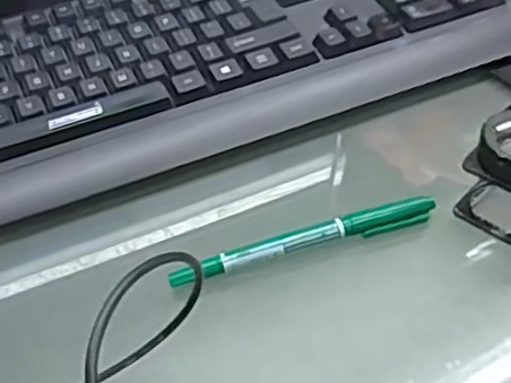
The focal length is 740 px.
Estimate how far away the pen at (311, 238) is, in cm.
37.1
